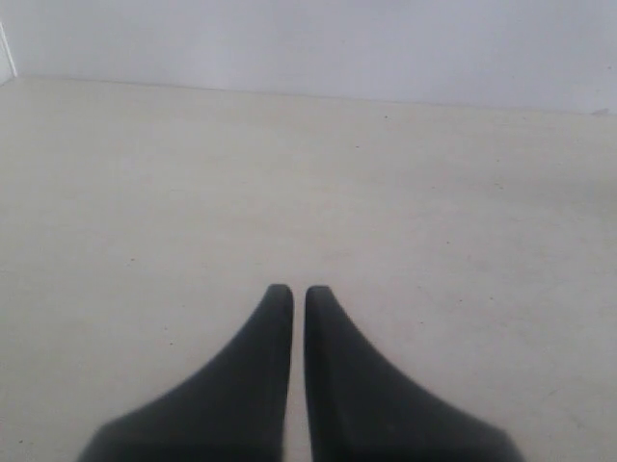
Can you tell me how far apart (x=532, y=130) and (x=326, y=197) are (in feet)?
1.035

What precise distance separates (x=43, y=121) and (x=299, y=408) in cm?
50.4

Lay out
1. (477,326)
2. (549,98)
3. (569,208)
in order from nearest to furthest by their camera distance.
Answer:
(477,326)
(569,208)
(549,98)

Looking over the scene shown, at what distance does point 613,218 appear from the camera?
1.514 feet

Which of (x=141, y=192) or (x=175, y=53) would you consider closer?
(x=141, y=192)

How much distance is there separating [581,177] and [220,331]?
42.2 centimetres

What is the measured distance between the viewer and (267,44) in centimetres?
65.8

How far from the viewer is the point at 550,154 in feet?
1.843

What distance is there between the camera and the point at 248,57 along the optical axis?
2.207 feet

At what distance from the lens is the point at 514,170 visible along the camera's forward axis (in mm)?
530

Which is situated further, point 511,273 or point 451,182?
point 451,182

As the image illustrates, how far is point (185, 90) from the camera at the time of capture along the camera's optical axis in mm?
700

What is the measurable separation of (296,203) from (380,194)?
0.087 metres

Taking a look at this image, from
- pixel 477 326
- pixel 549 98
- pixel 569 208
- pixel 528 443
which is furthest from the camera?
pixel 549 98

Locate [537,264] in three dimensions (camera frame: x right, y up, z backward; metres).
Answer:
(0.195, -0.046, -0.403)

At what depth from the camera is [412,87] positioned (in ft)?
2.197

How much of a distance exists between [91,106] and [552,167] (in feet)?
1.913

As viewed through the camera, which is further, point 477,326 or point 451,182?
point 451,182

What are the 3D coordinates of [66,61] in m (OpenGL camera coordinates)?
(-0.357, 0.220, -0.711)

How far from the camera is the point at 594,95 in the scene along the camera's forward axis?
0.645 m

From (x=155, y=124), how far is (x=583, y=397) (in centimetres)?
52.7

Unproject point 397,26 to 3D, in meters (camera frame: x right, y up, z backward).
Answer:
(0.118, 0.238, -0.620)

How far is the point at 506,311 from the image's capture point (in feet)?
1.178
